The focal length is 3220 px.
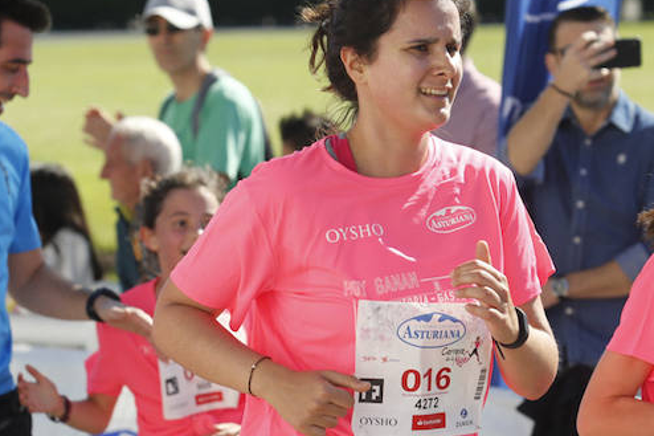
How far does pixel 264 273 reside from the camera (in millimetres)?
6675

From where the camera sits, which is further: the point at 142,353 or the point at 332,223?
the point at 142,353

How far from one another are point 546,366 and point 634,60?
12.3ft

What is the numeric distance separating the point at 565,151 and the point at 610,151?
23 centimetres

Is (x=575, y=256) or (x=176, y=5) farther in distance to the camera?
(x=176, y=5)

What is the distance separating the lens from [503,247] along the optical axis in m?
7.00

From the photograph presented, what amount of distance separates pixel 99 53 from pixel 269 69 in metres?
14.0

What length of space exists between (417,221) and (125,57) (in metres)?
68.6

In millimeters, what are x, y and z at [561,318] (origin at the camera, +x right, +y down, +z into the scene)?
(791, 338, 10811)

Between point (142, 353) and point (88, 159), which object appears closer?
point (142, 353)

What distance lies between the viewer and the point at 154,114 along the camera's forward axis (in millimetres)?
47304

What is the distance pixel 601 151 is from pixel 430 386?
4.28 metres

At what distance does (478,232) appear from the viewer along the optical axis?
267 inches

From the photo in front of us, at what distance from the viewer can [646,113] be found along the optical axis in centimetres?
1095

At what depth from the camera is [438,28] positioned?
21.7 feet

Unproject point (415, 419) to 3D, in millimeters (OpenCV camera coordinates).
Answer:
(180, 412, 6587)

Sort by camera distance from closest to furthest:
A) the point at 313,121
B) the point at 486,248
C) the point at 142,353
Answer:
the point at 486,248, the point at 142,353, the point at 313,121

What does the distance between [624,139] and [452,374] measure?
4210mm

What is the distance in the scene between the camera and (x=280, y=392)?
6448mm

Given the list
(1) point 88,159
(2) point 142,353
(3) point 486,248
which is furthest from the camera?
(1) point 88,159

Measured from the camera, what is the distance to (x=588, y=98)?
1076 cm

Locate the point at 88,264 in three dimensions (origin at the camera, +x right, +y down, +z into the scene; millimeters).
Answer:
(-1174, 228, 15838)

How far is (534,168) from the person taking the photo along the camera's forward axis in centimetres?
1087
